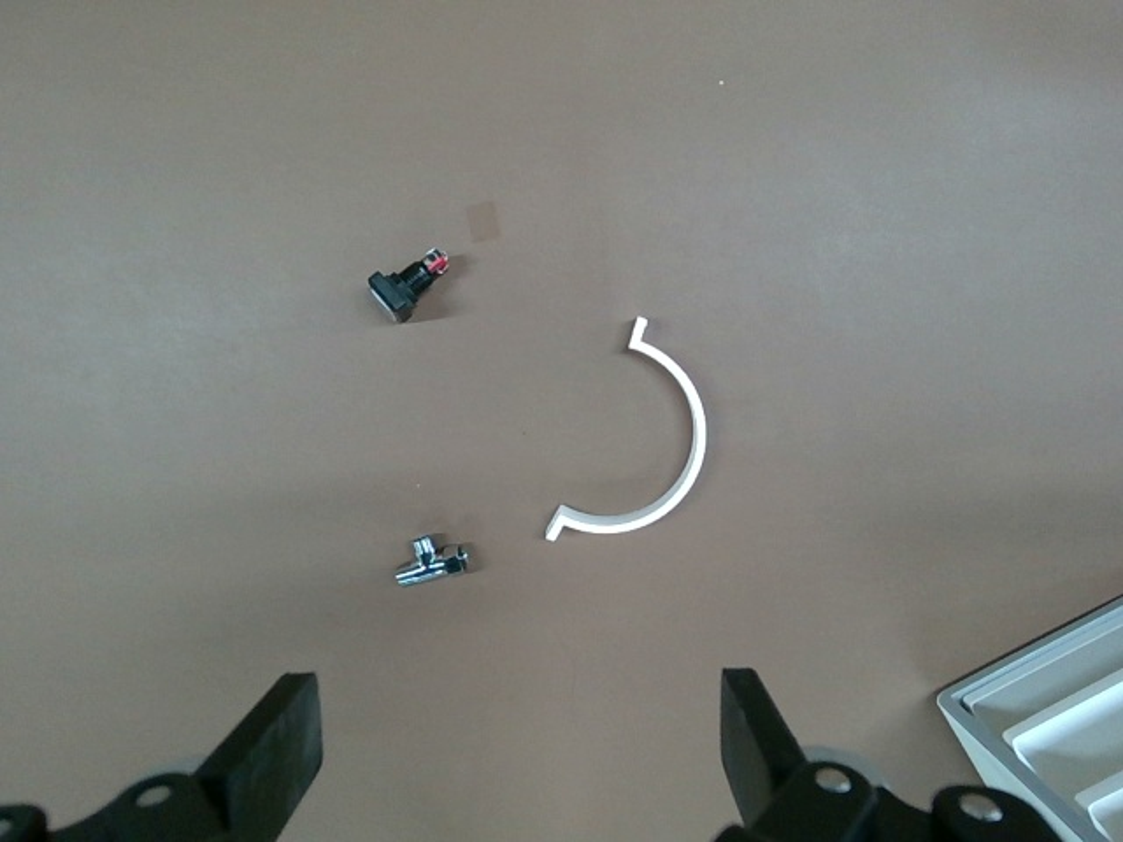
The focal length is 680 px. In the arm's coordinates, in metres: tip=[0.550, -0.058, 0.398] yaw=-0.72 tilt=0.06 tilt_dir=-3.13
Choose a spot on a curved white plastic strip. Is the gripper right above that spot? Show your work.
Curved white plastic strip: pixel (602, 525)
Where the gripper would land: (576, 441)
Offset right in the picture ≈ 0.021 m
Offset up in the picture ≈ -0.068 m
Picture right, in the arm's axes = (cos(yaw), sin(yaw)) = (cos(-0.72), sin(-0.72)) = (0.752, -0.659)
Picture up, in the arm's axes = (-sin(yaw), cos(yaw)) = (0.659, 0.752)
Move = offset right × picture right + offset up × picture up = 0.021 × (0.752, -0.659) + (-0.068) × (0.659, 0.752) = (-0.029, -0.065) m
Goal = tip + move = (0.550, -0.058) + (-0.029, -0.065) = (0.521, -0.123) m
Length of the move = √((-0.029)² + (-0.065)²) = 0.071 m
Lined up (within 0.02 m)? 0.071 ≥ 0.02, so no
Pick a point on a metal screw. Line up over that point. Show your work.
Metal screw: pixel (976, 806)
Where the gripper would land: (576, 441)
Offset right in the picture ≈ 0.071 m
Offset up in the picture ≈ 0.016 m (measured parallel to the ground, though from here the point appears below the landing spot)
Picture right, in the arm's axes = (cos(yaw), sin(yaw)) = (cos(-0.72), sin(-0.72)) = (0.752, -0.659)
Picture up, in the arm's axes = (-sin(yaw), cos(yaw)) = (0.659, 0.752)
Move = offset right × picture right + offset up × picture up = 0.071 × (0.752, -0.659) + 0.016 × (0.659, 0.752) = (0.064, -0.035) m
Goal = tip + move = (0.550, -0.058) + (0.064, -0.035) = (0.614, -0.093) m
Length of the move = √(0.064² + (-0.035)²) = 0.073 m
Lined up already (within 0.02 m)? 0.073 ≥ 0.02, so no
